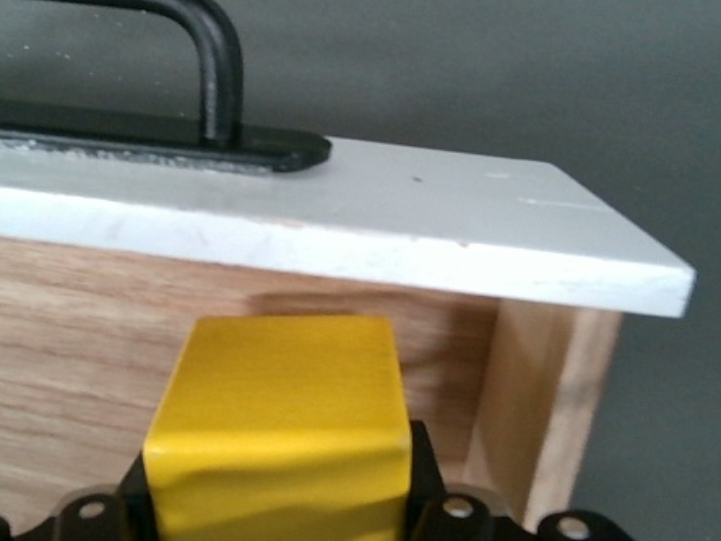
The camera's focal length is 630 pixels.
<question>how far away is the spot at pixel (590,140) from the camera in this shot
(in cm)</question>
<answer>approx. 28.0 cm</answer>
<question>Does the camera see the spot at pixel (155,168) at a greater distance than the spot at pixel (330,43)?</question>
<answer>no</answer>
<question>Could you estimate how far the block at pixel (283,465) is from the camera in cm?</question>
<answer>approx. 11.2 cm</answer>
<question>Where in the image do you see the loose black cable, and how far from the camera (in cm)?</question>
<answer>The camera can't see the loose black cable from here.</answer>
